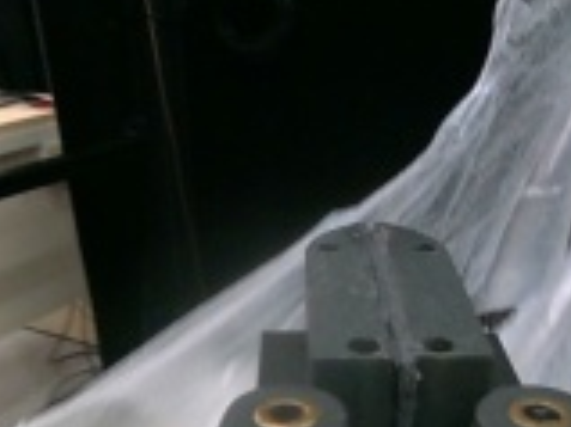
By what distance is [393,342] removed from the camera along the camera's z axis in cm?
8.4

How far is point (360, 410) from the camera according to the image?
79 mm

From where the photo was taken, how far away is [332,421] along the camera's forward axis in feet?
0.228

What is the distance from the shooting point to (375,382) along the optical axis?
0.080 meters

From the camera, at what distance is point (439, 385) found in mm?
79
